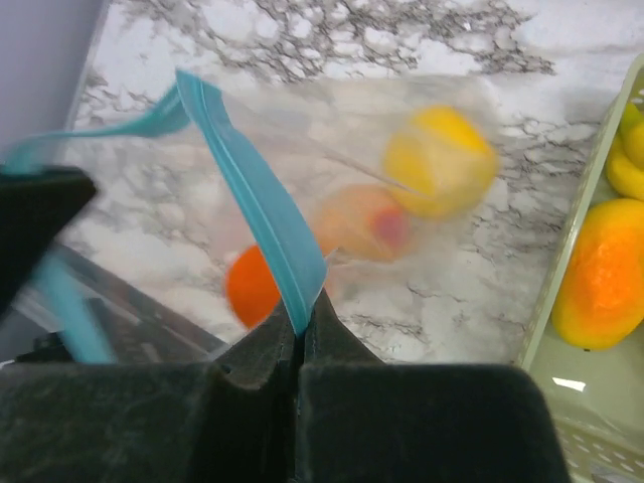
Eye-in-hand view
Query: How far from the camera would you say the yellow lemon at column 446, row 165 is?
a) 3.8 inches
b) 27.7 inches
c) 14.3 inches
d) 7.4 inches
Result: c
